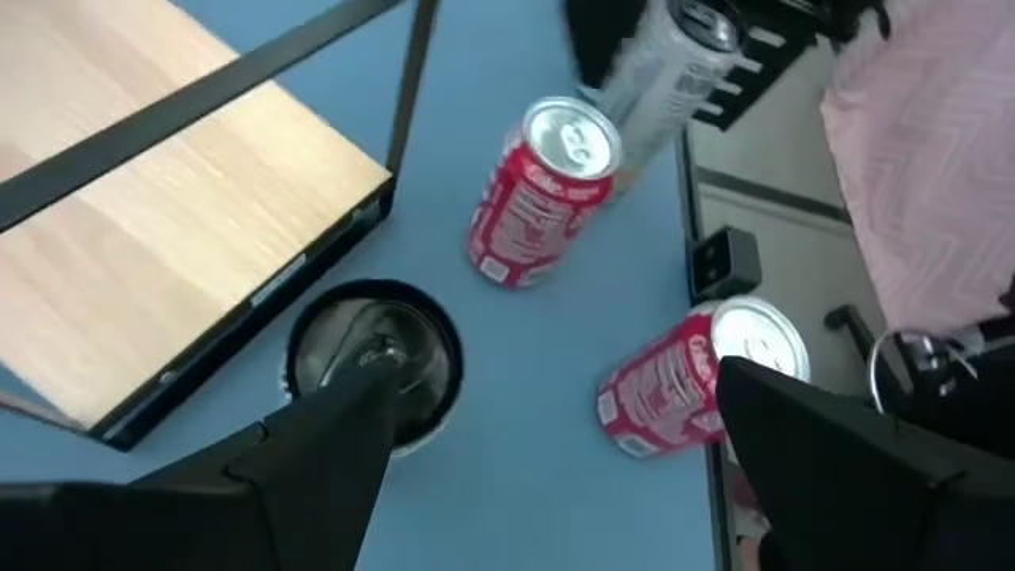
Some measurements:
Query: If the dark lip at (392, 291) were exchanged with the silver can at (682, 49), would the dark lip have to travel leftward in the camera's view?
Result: No.
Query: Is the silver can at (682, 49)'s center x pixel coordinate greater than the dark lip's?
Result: Yes.
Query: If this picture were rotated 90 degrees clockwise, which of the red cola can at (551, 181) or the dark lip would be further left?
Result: The dark lip.
